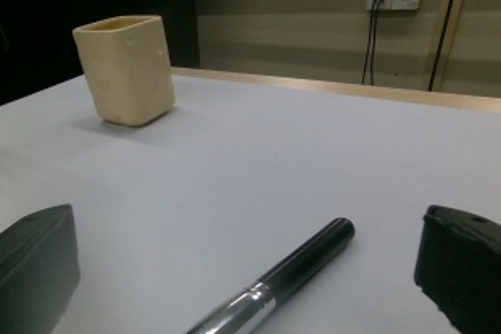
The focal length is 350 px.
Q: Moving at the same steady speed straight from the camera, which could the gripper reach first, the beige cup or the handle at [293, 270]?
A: the handle
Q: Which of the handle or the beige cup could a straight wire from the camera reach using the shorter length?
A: the handle
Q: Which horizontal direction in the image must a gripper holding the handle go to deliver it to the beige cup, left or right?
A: left
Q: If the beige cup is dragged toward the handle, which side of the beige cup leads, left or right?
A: right
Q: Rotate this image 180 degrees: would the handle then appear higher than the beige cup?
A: yes
